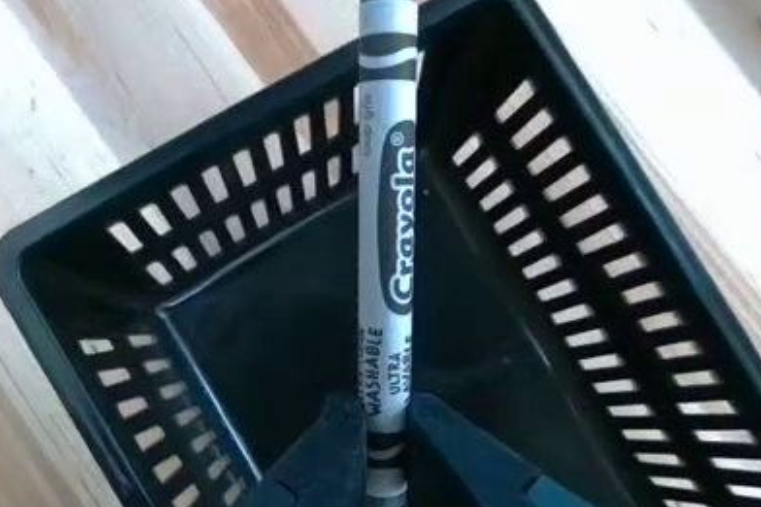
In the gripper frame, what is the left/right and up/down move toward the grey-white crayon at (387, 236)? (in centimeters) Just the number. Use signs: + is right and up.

[-0.3, +3.6]

